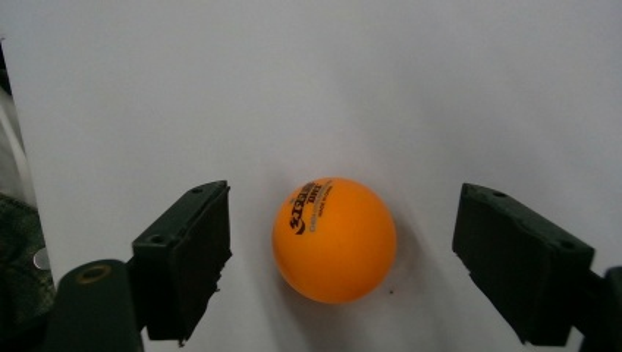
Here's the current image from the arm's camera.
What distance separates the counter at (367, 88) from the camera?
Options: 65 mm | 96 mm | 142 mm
142 mm
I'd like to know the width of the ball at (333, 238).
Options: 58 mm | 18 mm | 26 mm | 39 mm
39 mm
